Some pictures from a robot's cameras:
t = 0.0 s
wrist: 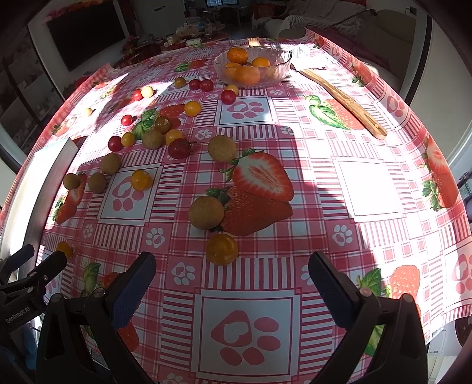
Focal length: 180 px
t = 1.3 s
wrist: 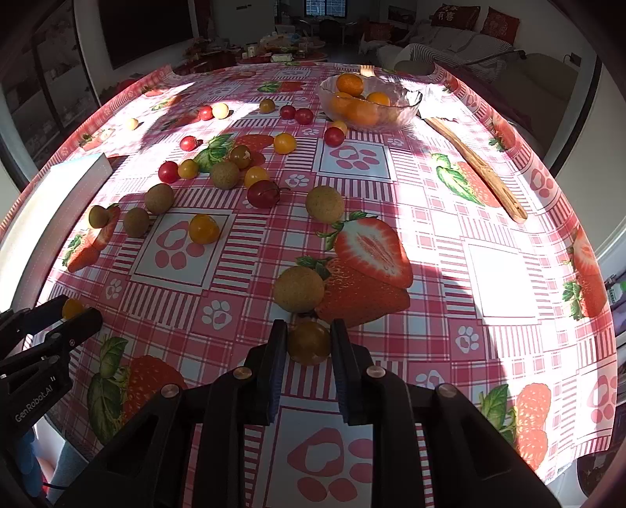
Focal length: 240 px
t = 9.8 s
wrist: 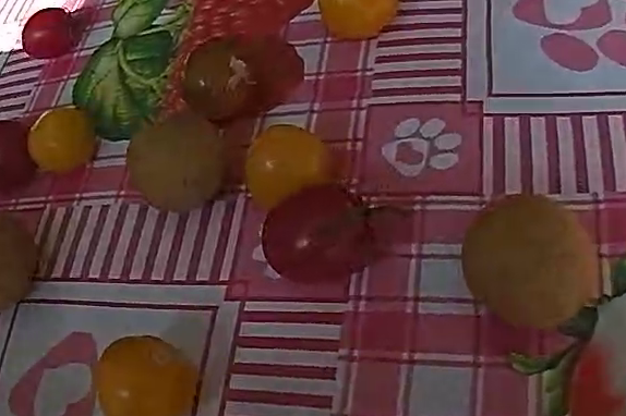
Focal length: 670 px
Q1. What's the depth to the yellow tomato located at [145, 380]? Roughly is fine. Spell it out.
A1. thirteen centimetres

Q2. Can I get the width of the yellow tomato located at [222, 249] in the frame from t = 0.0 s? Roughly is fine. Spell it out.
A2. two centimetres

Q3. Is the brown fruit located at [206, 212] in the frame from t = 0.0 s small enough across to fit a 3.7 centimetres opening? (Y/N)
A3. Y

